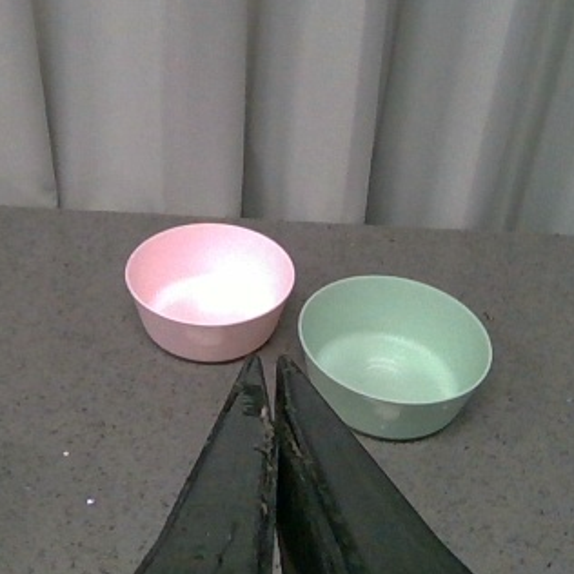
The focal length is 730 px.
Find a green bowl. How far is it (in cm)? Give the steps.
Pixel: (396, 353)
Endpoints: (327, 286), (455, 414)
Size in the image = √((455 - 327)² + (414 - 286)²) = 181 px
Actual size ≈ 12.0 cm
Depth = focal length × actual size / size in the image = 730 × 12.0 / 181 = 48.4 cm
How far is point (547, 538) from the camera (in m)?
0.38
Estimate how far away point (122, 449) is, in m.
0.43
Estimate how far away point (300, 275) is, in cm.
59.2
